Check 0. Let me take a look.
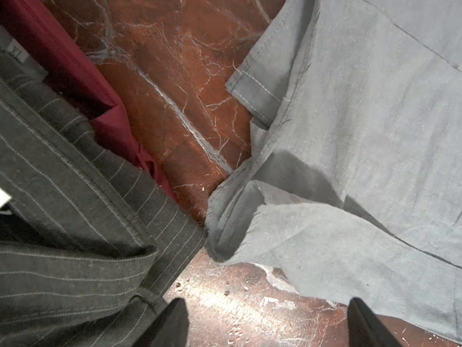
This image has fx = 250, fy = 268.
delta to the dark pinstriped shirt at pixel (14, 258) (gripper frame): Left: 11cm / up: 1cm / forward: 2cm
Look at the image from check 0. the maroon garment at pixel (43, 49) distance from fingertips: 18cm
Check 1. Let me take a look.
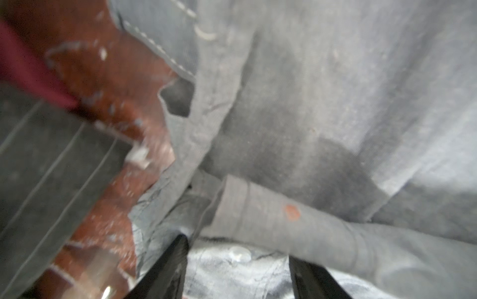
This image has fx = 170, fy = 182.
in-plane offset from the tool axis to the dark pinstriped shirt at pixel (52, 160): Left: 6cm / up: 6cm
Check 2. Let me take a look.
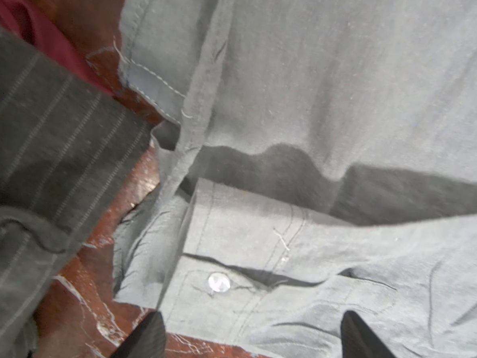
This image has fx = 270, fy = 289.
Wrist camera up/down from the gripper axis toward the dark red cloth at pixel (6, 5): Up
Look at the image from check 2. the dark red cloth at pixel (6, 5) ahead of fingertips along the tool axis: 7cm
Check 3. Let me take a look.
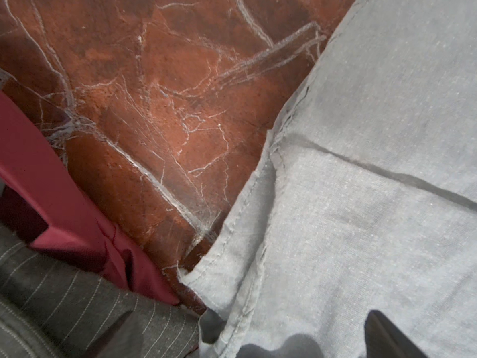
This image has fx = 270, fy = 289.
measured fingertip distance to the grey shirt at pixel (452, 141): 14cm
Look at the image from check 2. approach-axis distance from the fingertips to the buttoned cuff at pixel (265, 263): 5cm
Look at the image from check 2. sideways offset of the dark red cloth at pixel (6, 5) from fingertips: Left: 10cm
